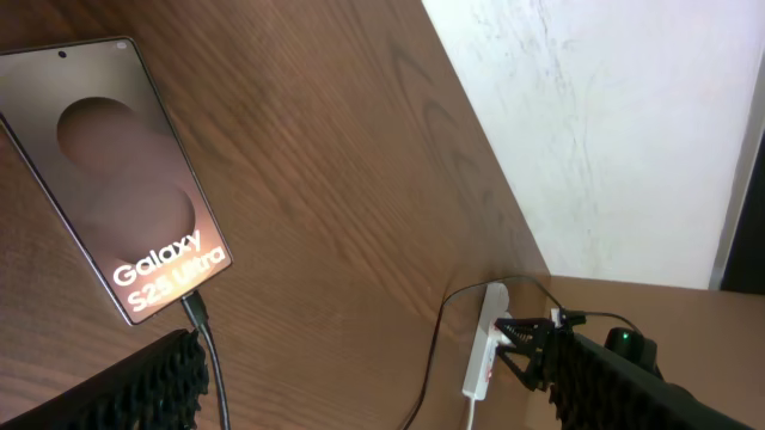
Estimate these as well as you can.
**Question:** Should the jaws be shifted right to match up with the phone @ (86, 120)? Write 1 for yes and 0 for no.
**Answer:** 0

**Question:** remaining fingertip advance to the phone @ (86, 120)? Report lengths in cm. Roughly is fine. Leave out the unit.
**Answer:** 15

